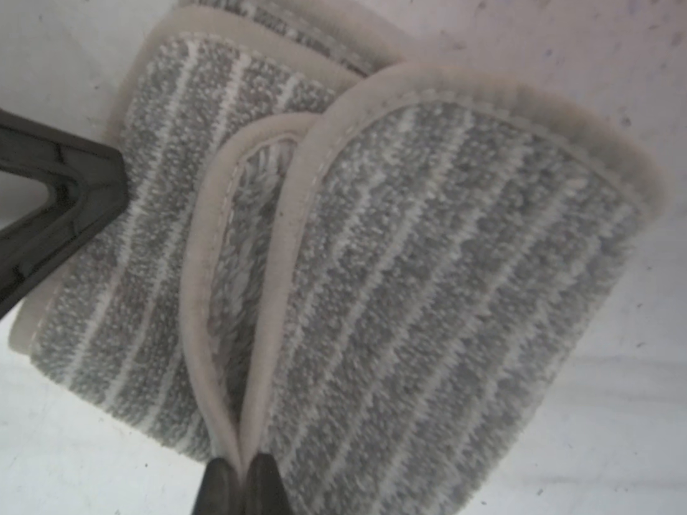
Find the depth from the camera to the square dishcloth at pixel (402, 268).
Approximately 4.6 in.
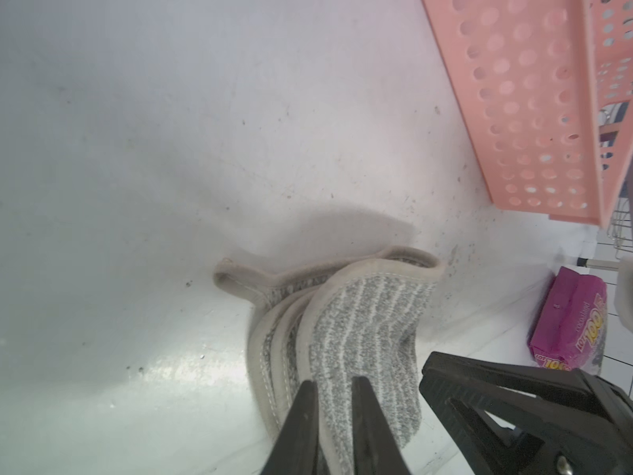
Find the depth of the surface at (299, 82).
Approximately 5.2 in.
